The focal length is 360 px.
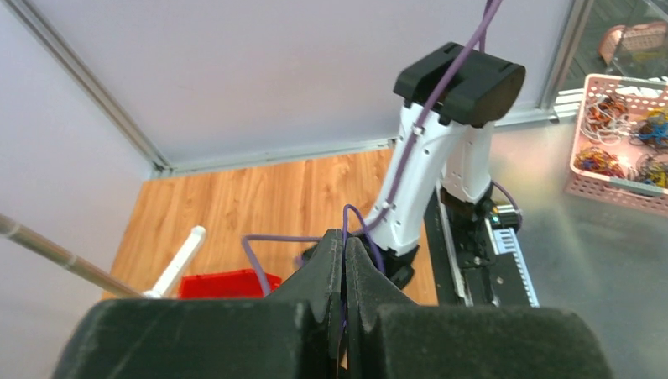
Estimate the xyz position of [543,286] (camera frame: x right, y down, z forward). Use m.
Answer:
(0.369, 0.172, 0.619)

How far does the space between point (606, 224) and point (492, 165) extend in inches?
9.52

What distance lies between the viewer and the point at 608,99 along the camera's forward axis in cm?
77.1

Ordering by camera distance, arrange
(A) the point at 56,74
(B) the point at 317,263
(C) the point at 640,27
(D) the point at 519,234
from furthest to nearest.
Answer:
(C) the point at 640,27
(A) the point at 56,74
(D) the point at 519,234
(B) the point at 317,263

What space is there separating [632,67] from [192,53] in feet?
4.164

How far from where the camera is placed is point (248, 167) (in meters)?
0.934

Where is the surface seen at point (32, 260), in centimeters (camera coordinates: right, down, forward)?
(-54.0, 12.8, 65.6)

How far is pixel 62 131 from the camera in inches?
29.55

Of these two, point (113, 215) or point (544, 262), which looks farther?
point (113, 215)

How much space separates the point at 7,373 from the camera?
23.27 inches

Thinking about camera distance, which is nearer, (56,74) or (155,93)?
(56,74)

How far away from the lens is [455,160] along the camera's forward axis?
516 mm

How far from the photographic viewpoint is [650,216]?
655 mm

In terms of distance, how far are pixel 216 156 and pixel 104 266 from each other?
382 millimetres

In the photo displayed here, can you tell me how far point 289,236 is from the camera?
0.788 metres

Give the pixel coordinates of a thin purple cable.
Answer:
[362, 222]

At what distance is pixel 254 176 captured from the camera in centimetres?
91.5

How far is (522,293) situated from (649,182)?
0.324 m
